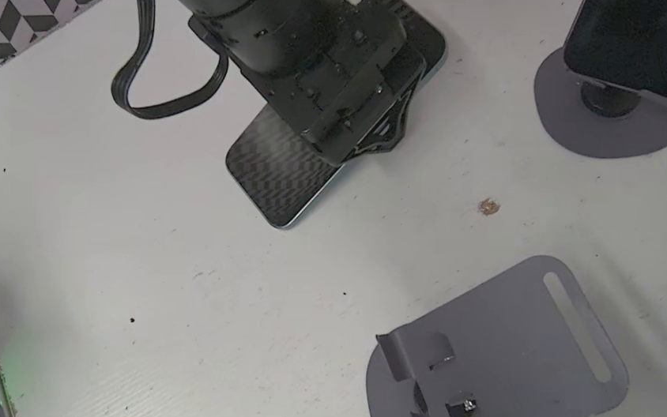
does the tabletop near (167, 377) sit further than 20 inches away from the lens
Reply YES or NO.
NO
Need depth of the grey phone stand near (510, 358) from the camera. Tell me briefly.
Around 9.2 inches.
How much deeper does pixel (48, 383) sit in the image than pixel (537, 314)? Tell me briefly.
Around 3.2 inches, I think.
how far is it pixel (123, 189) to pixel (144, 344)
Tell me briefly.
They're about 4.4 inches apart.
